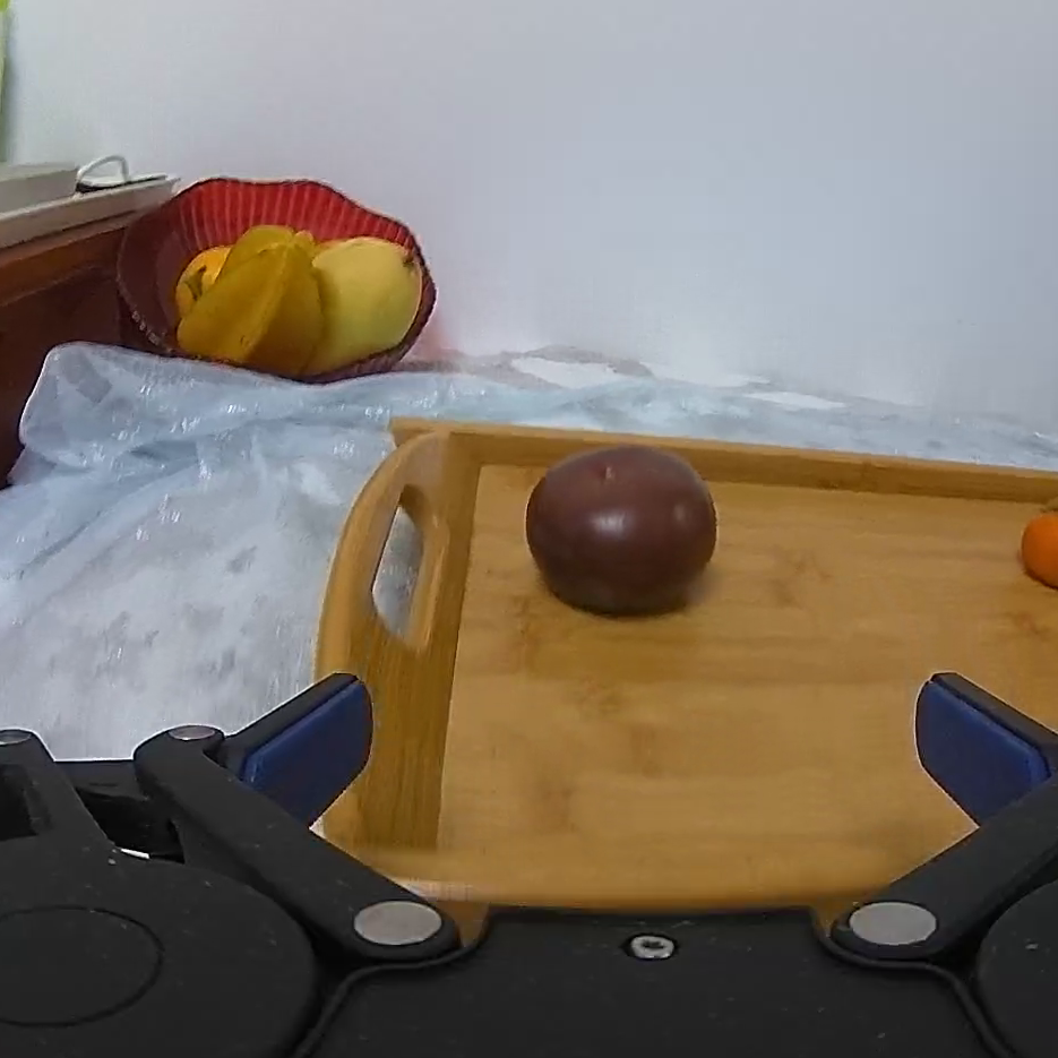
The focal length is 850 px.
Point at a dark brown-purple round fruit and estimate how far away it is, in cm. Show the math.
Location: (626, 519)
Edge pixels: (526, 530), (715, 530)
Span in the image = 715 - 526 = 189 px
Actual span ≈ 6.4 cm
Distance from the camera = focal length · actual span / span in the image = 850 · 6.4 / 189 = 28.8 cm
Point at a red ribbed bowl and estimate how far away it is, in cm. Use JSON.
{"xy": [211, 213], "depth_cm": 55.2}
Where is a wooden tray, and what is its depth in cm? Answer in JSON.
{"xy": [725, 749], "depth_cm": 23.3}
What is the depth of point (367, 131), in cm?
62.3
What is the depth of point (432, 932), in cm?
5.9
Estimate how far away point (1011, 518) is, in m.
0.407
